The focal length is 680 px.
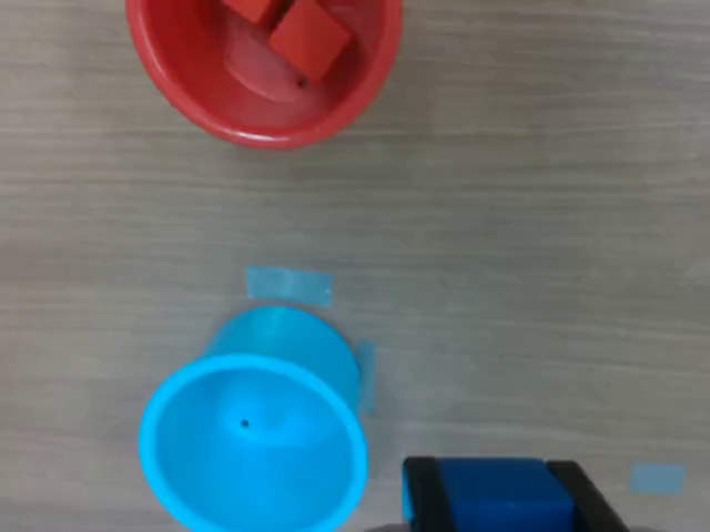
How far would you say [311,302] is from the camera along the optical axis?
0.35 meters

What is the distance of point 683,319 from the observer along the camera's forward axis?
1.104 ft

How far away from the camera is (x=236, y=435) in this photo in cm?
37.0

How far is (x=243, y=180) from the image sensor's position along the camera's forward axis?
33.0 centimetres

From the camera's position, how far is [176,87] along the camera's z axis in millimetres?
243

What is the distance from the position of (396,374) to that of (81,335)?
170 millimetres

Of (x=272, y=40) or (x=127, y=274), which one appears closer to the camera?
(x=272, y=40)

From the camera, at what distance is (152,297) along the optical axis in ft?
1.17

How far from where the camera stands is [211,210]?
0.34 meters

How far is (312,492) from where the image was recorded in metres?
0.33

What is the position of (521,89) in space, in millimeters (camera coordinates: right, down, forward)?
(75, -80, 306)

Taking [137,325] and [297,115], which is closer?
[297,115]

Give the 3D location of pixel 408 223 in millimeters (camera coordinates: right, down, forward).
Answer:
(27, -22, 331)

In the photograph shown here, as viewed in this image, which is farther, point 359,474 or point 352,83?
point 359,474

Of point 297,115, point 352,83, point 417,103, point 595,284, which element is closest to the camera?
point 352,83

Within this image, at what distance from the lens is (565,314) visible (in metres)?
0.34

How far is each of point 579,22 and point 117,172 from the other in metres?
0.22

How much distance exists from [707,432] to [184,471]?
266 mm

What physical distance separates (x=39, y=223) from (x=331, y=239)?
14.8 cm

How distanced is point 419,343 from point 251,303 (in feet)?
0.30

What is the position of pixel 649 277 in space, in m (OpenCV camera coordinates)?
(0.143, 0.005, 0.331)

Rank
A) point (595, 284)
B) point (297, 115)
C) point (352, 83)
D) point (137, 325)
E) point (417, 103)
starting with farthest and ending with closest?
point (137, 325) → point (595, 284) → point (417, 103) → point (297, 115) → point (352, 83)

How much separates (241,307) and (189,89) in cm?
13.6
